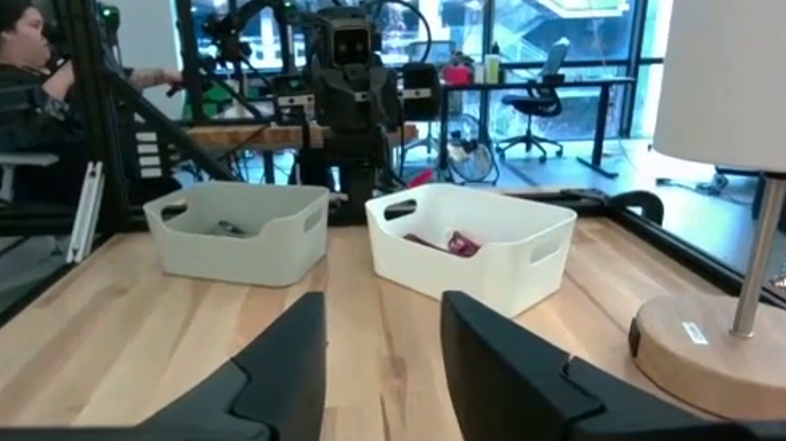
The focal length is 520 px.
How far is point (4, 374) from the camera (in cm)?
42.8
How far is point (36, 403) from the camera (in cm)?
39.0
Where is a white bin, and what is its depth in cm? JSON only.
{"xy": [485, 276], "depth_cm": 46.9}
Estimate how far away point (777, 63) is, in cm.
28.6
